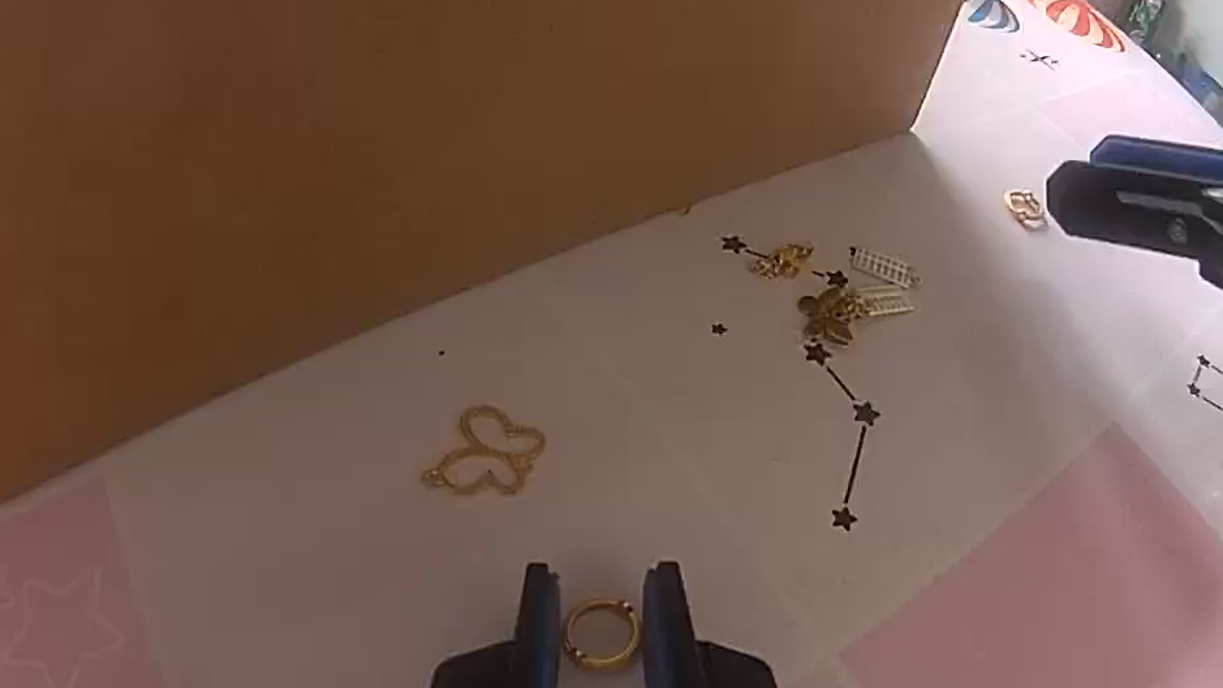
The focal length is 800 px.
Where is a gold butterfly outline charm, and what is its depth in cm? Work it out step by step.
Pixel: (486, 452)
Edge pixels: (463, 497), (508, 416)
Apparent size = sqrt((508 - 463)**2 + (497 - 416)**2) = 93 px
Real size ~ 1.7 cm
Distance from the camera = focal length * real size / apparent size = 800 * 1.7 / 93 = 14.6 cm
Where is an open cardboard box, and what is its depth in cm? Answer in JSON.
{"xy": [275, 98], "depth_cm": 10.0}
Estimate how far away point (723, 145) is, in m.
0.169
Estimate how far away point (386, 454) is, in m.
0.139
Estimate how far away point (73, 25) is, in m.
0.073
